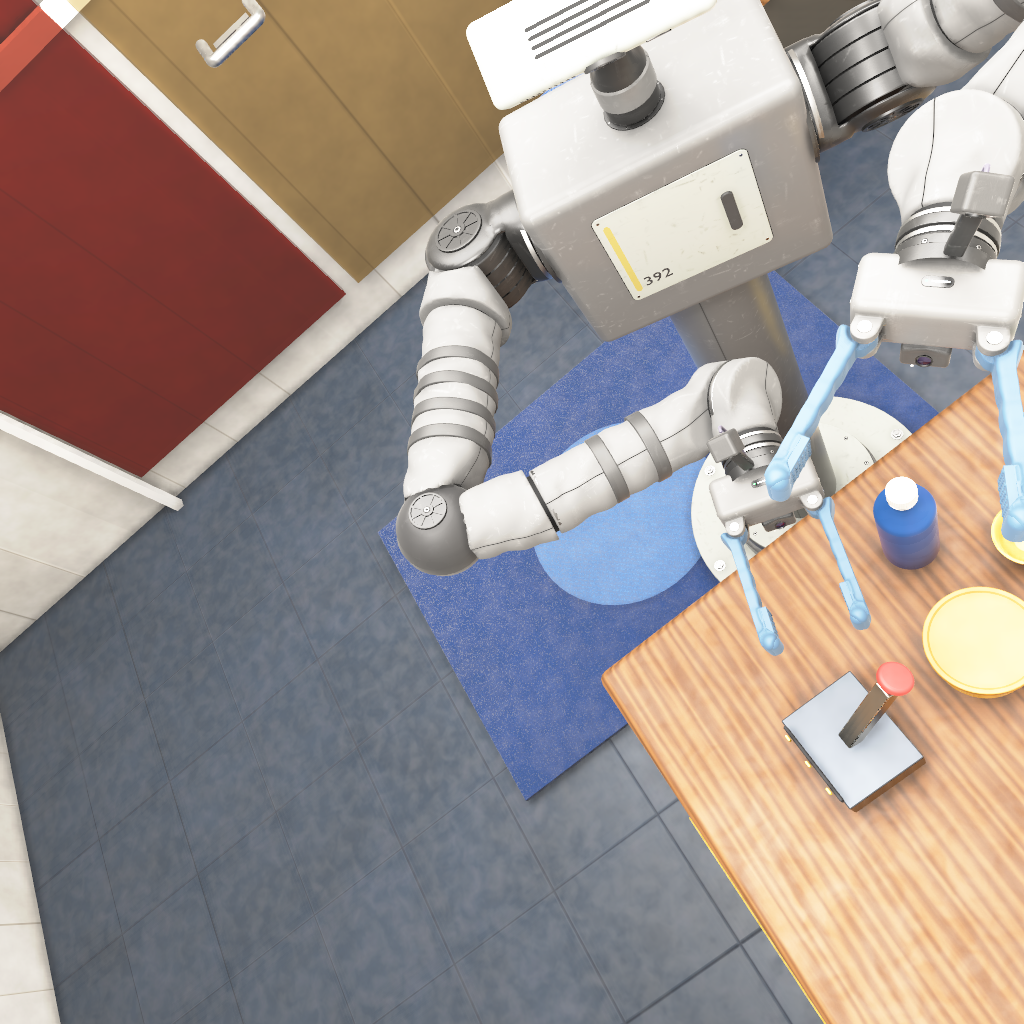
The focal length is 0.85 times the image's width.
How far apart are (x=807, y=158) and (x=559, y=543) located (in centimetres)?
142.1

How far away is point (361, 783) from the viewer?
7.574ft

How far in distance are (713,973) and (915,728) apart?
103.4cm

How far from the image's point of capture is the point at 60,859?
105.53 inches

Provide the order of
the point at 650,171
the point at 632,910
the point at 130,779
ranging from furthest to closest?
the point at 130,779 > the point at 632,910 > the point at 650,171

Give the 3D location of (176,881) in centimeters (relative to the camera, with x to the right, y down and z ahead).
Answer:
(-94.5, 104.1, 246.0)

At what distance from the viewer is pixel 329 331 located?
2.845 m

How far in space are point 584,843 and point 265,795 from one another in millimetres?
956

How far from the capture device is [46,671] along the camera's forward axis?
3010 mm

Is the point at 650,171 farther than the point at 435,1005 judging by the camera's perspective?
No

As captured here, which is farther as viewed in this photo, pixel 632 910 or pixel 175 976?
pixel 175 976

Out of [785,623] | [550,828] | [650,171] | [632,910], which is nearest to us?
[650,171]

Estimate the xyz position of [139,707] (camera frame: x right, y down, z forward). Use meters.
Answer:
(-1.177, 0.618, 2.758)

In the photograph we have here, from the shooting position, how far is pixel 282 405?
2956 mm

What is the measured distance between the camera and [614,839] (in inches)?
77.57

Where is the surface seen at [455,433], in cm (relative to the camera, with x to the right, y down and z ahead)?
(-6.0, -8.4, 93.0)

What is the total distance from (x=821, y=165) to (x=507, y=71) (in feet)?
5.988

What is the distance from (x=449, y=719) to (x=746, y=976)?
90.1cm

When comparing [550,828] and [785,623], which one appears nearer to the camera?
[785,623]

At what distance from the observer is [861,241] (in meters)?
2.221

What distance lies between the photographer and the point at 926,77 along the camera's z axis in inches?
33.93

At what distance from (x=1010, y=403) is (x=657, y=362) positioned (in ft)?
6.051

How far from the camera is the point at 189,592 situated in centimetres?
283.9
